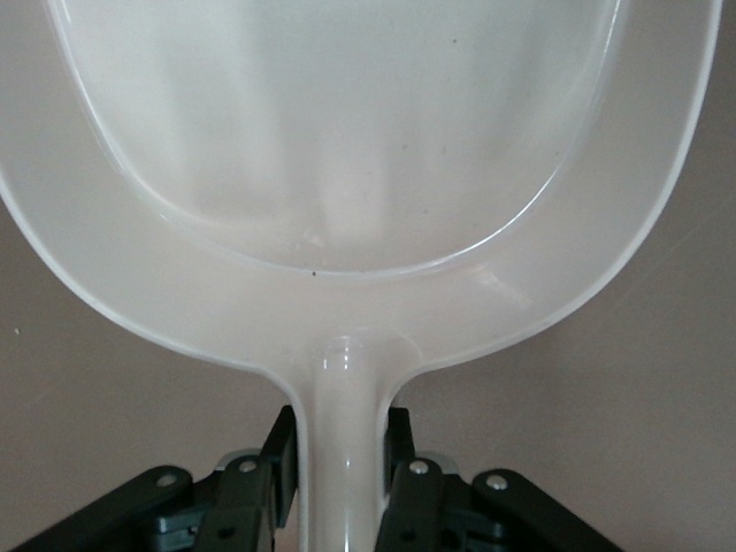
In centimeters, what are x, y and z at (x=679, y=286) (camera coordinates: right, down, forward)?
(13.7, 0.3, 19.8)

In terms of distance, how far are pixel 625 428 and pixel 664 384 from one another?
2.8cm

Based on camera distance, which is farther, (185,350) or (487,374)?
(487,374)

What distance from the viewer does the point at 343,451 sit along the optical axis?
0.475 ft

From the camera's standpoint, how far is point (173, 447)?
0.724ft

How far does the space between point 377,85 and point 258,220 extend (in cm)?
7.0

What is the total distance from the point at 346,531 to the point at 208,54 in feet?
0.565

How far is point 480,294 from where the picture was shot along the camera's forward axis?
0.530 feet

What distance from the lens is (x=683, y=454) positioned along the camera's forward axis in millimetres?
222

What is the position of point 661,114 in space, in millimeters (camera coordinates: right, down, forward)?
(91, -52, 138)

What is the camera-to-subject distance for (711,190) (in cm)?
18.5

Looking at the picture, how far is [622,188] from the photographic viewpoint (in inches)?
5.69

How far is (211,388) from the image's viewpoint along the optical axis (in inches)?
8.32

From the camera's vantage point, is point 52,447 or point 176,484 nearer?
point 176,484

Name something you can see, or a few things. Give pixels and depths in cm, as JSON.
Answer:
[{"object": "pan", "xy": [345, 173], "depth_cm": 17.6}]

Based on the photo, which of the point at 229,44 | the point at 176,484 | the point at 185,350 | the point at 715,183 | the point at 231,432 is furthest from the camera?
the point at 231,432

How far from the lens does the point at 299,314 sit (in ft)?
0.546

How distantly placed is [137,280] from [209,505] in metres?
0.085
